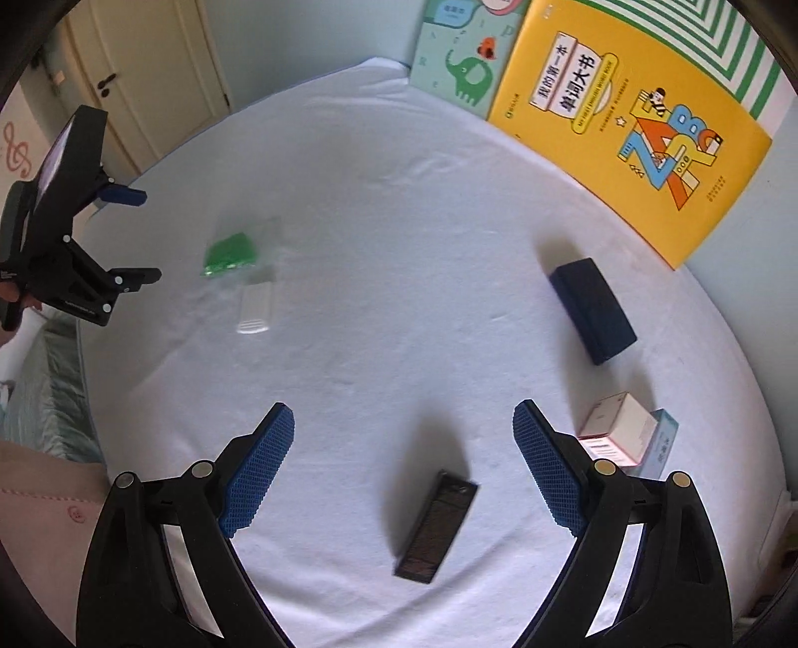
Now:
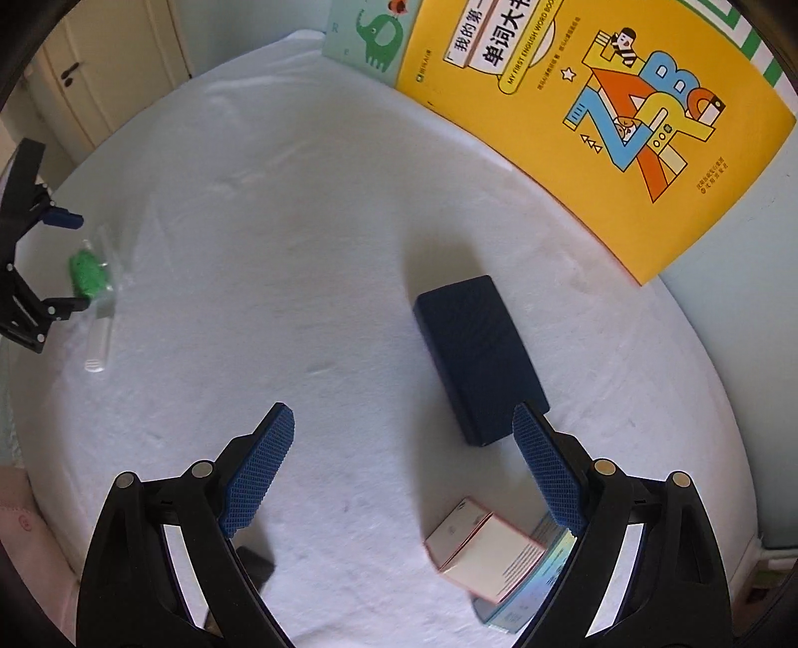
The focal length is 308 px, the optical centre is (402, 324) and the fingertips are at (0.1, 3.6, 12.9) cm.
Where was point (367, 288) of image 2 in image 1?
[517, 265]
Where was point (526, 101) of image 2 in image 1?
[592, 139]
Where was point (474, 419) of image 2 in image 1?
[602, 347]
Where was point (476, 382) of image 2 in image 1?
[599, 320]
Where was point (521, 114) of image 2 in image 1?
[588, 149]
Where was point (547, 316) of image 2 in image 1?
[621, 287]
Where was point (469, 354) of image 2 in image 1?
[595, 305]
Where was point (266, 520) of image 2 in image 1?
[465, 438]
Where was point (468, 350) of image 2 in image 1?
[591, 301]
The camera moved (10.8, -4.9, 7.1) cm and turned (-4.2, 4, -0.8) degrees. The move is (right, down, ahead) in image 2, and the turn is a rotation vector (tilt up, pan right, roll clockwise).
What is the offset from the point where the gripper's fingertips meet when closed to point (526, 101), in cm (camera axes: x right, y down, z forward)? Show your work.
Match in image 1: (592, 139)
Lens distortion: too large to triangulate
Depth by eye ≈ 19.6 cm
Right of the camera ≈ 10.6 cm
Down from the camera ≈ -19.2 cm
From the fingertips = (right, down, depth) − fingertips = (10.6, -19.2, 19.6) − (0.1, 3.6, 12.9) = (10.5, -22.8, 6.7) cm
Between the fingers? no
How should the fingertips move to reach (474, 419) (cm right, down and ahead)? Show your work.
Match in image 1: (602, 347)
Lens distortion: too large to triangulate
Depth by eye ≈ 15.1 cm
Right of the camera ≈ 3.7 cm
Down from the camera ≈ 4.9 cm
From the fingertips = (right, down, depth) − fingertips = (3.7, 4.9, 15.1) − (0.1, 3.6, 12.9) = (3.6, 1.3, 2.2) cm
Between the fingers? no
